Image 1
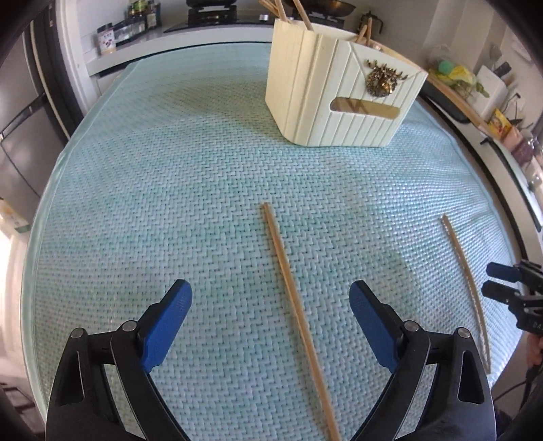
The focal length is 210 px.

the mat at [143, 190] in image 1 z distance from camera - 16.8 cm.
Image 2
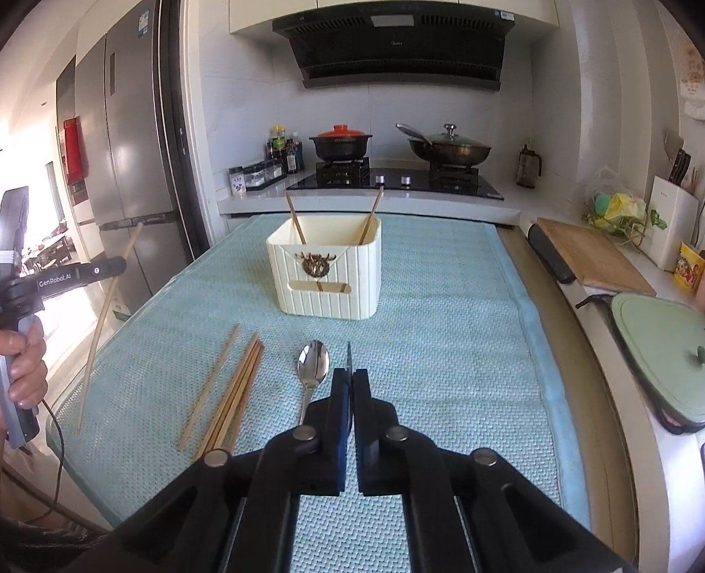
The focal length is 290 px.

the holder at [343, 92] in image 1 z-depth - 15.4 cm.
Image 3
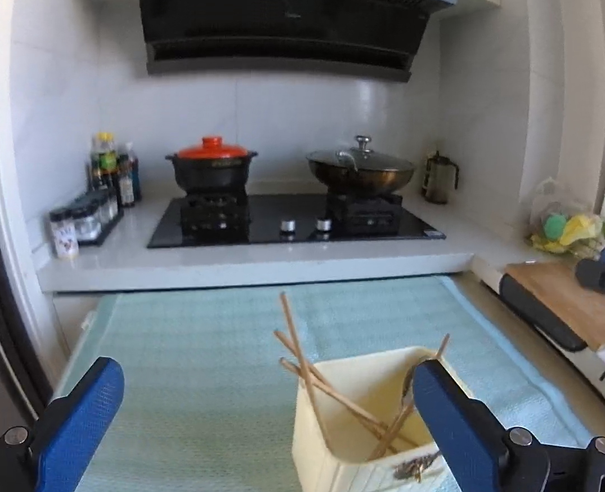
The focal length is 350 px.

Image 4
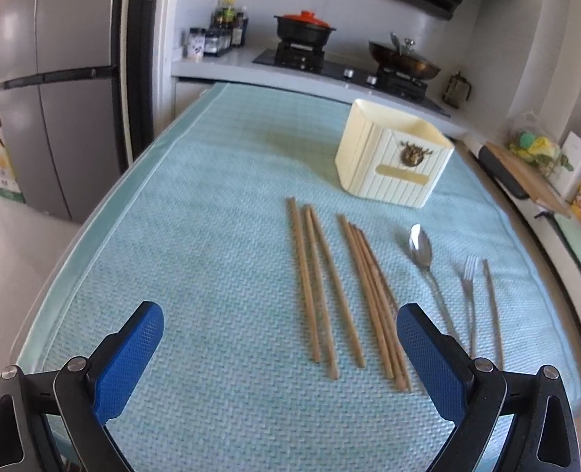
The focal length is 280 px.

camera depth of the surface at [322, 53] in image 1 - 12.1 cm.
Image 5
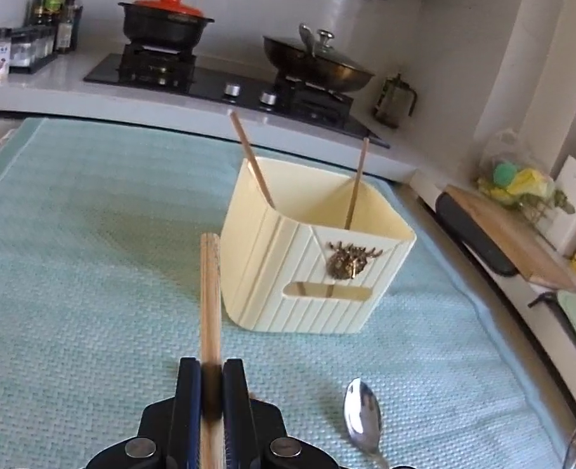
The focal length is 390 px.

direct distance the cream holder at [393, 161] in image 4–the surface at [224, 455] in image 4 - 40.5 cm.
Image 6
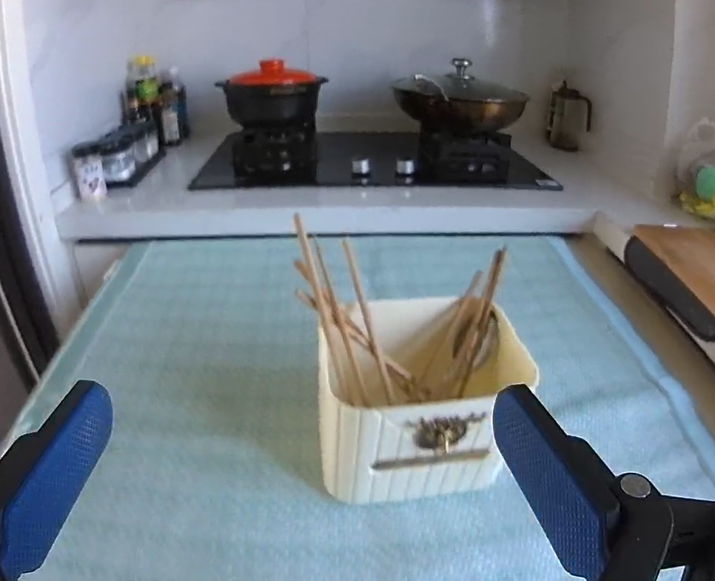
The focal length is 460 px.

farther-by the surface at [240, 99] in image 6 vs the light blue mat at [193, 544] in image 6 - 55.8 cm.
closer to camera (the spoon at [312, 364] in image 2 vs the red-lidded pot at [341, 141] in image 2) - The spoon.
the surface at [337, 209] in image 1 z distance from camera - 18.0 cm.
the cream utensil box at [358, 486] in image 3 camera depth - 23.7 cm.
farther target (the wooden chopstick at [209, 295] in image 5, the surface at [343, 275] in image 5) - The surface at [343, 275] in image 5.
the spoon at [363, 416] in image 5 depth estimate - 30.0 cm.
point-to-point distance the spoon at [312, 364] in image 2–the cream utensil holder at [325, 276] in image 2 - 12.6 cm.
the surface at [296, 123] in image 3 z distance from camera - 115.8 cm.
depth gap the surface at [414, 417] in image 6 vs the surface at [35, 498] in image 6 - 23.5 cm.
